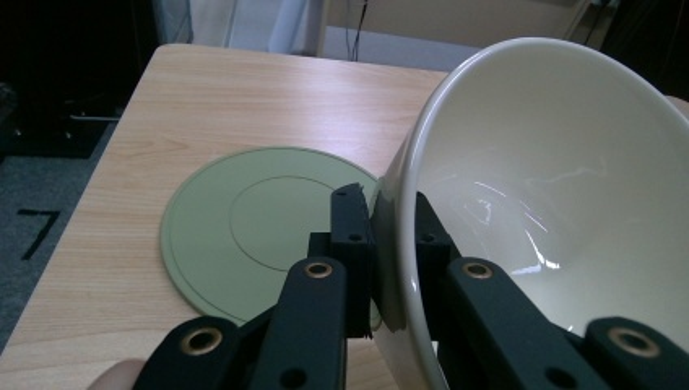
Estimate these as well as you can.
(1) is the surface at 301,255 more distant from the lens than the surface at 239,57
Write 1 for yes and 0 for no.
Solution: 0
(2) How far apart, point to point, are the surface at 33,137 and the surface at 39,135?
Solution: roughly 17 millimeters
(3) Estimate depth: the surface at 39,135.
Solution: roughly 1109 millimeters
